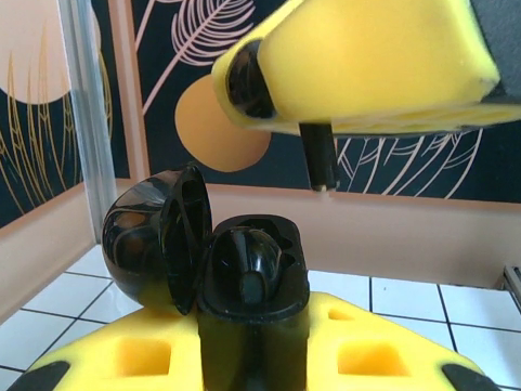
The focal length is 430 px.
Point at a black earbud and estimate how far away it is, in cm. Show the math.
Location: (254, 259)
Endpoints: (244, 302), (248, 227)
Size in pixels = √((248 − 244)² + (302 − 227)²) = 75 px
Actual size ≈ 1.3 cm
Distance from the camera = focal length × actual size ÷ size in pixels = 430 × 1.3 ÷ 75 = 7.5 cm
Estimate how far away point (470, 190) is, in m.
0.674
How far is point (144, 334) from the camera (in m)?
0.070
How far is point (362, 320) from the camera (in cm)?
7.6
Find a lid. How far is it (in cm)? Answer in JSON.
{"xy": [154, 238], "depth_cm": 7.1}
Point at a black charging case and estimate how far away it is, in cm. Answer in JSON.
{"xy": [251, 320], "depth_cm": 6.8}
